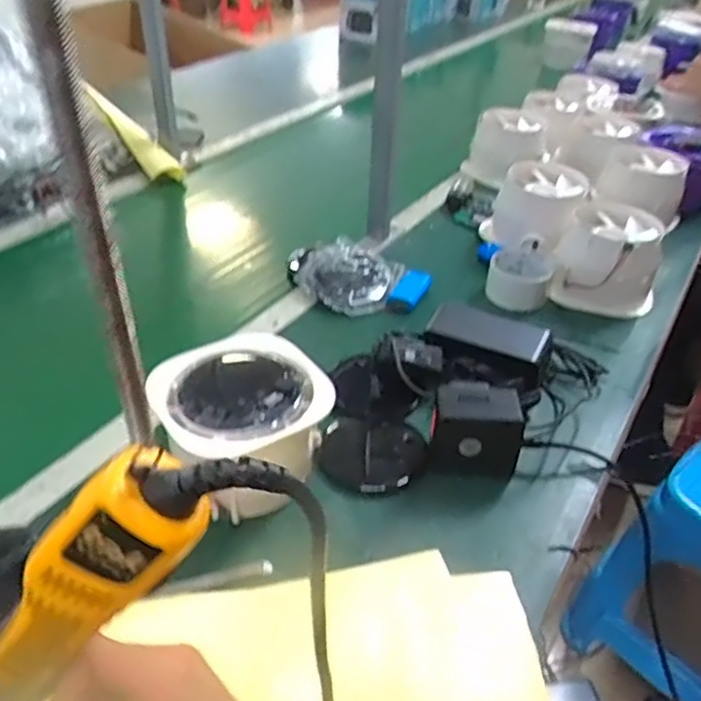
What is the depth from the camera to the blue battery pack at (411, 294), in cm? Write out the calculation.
Opposite edges: (423, 271), (394, 312)
Real size across the view ≈ 6.5 cm
Size in the image = √((423 − 394)² + (312 − 271)²) = 50 px
Focal length ≈ 650 px
Depth = focal length × real size / size in the image = 650 × 6.5 / 50 = 84.5 cm
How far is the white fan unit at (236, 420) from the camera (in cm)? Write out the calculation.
Opposite edges: (166, 359), (286, 504)
Real size across the view ≈ 16.4 cm
Size in the image = √((286 − 166)² + (504 − 359)²) = 188 px
Depth = focal length × real size / size in the image = 650 × 16.4 / 188 = 56.7 cm
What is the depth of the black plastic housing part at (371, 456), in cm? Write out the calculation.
Opposite edges: (315, 454), (427, 453)
Real size across the view ≈ 10.7 cm
Size in the image = √((427 − 315)² + (454 − 453)²) = 112 px
Depth = focal length × real size / size in the image = 650 × 10.7 / 112 = 62.1 cm
